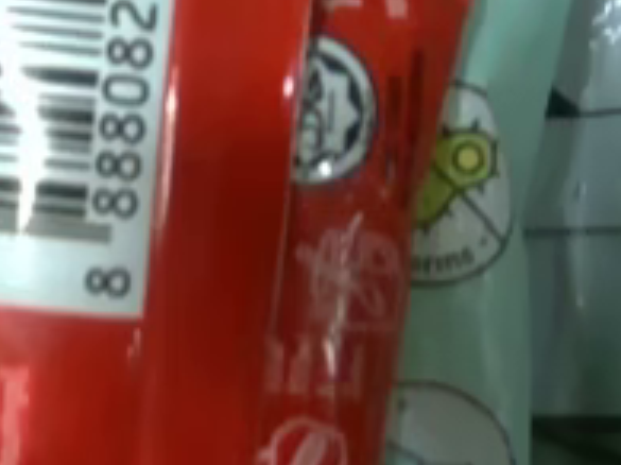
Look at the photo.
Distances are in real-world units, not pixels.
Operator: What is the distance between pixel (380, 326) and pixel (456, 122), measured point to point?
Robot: 1.4 cm
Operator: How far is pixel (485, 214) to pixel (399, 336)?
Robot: 1.0 cm
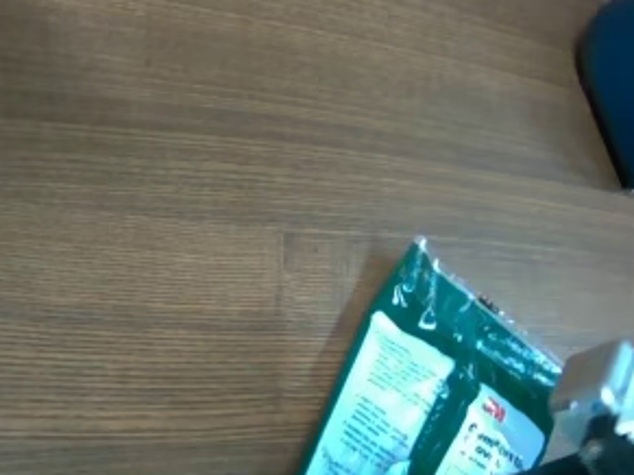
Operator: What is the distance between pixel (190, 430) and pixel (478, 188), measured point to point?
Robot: 21.8 cm
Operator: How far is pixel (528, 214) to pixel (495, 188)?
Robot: 2.8 cm
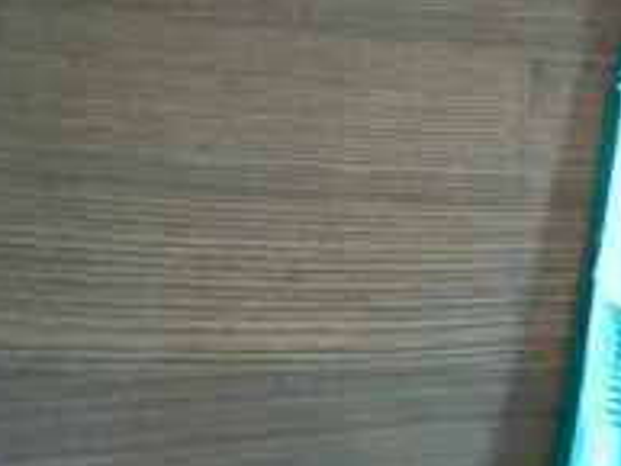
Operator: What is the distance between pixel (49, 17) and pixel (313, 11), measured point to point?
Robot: 7.7 cm
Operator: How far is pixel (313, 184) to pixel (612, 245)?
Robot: 9.9 cm
